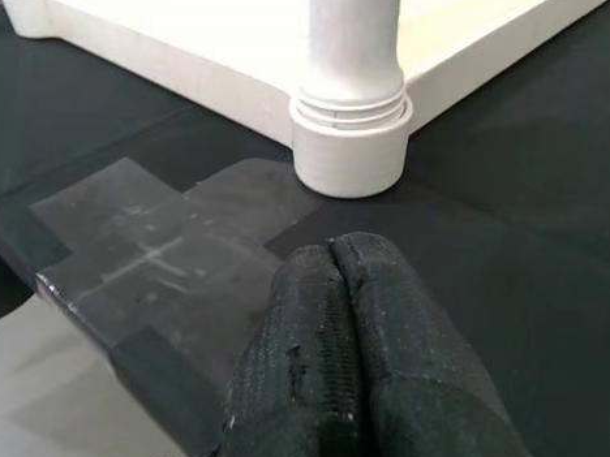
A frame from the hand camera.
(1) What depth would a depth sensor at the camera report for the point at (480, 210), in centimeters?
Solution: 20.9
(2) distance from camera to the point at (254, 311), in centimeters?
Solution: 16.8
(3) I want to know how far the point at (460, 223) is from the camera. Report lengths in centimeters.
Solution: 20.4
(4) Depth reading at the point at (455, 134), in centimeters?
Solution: 24.3
